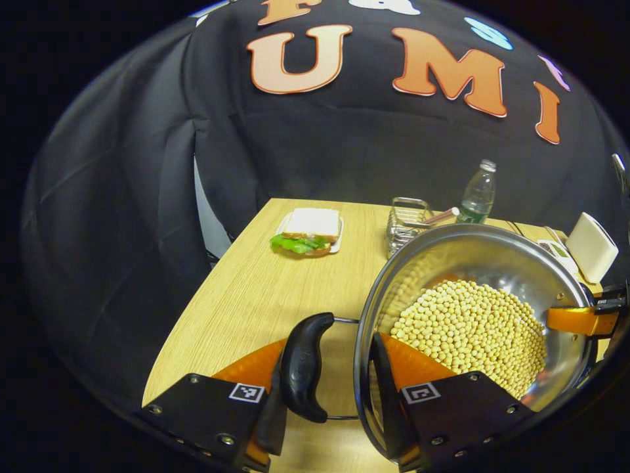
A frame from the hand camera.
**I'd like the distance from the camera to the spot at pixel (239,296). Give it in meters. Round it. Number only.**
0.30

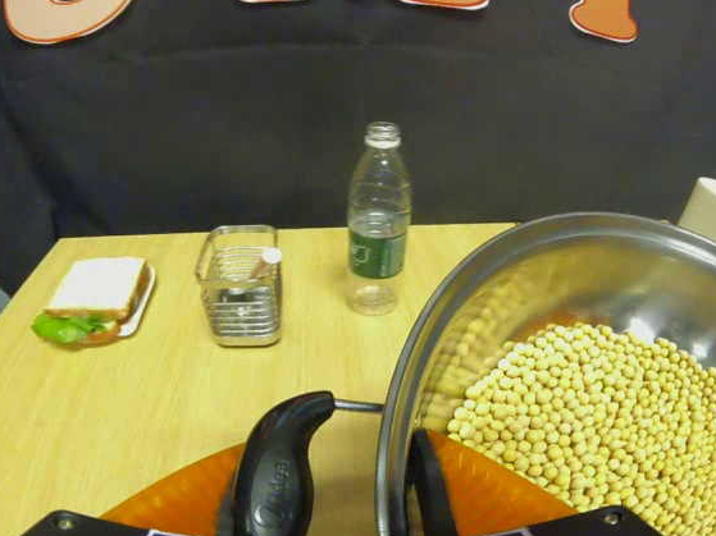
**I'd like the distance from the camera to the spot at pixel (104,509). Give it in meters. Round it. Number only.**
0.22

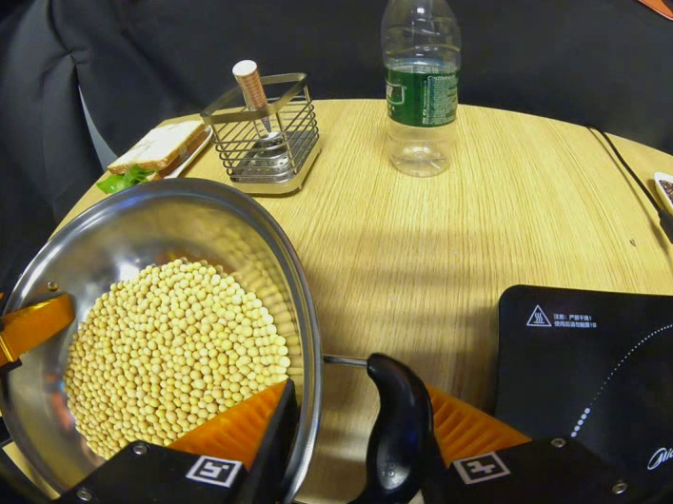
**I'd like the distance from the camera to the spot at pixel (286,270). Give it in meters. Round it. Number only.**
0.13

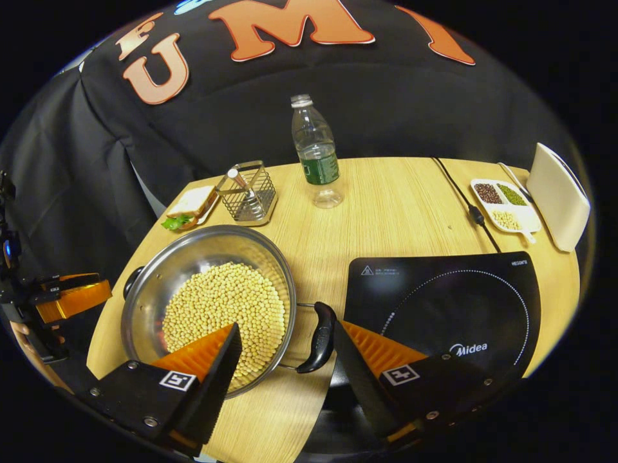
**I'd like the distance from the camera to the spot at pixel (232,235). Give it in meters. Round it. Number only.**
0.26

